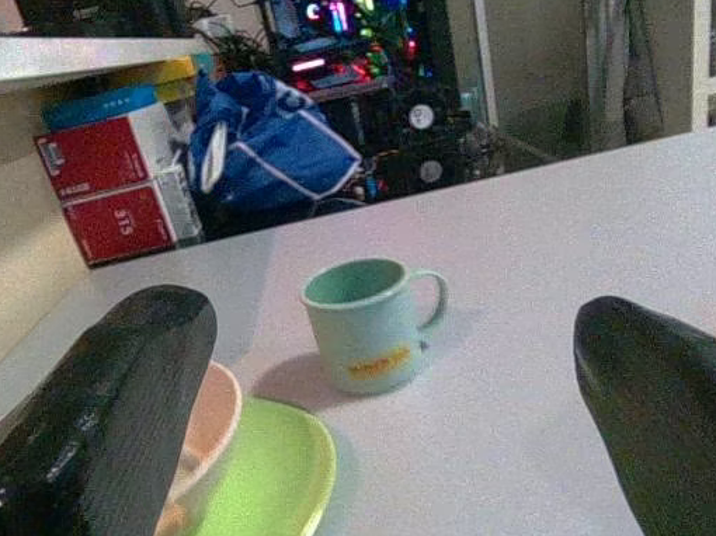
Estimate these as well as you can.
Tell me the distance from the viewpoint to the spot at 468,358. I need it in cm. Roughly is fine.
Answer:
43 cm
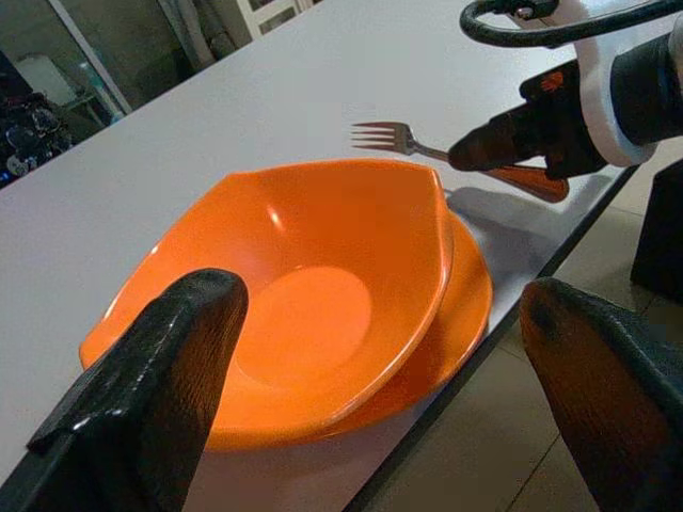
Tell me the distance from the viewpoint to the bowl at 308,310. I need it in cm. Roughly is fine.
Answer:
25 cm
